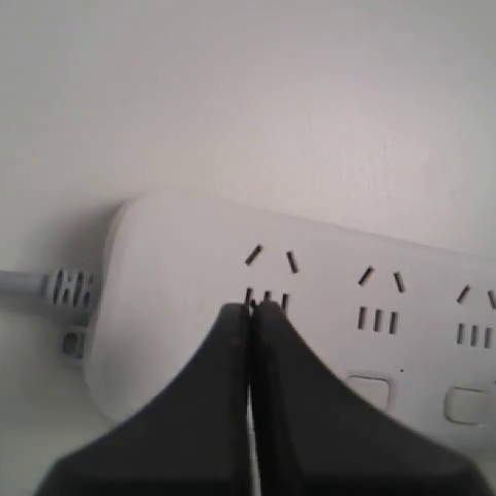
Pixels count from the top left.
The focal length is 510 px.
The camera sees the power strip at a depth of eighteen centimetres.
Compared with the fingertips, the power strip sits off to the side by seven centimetres right.
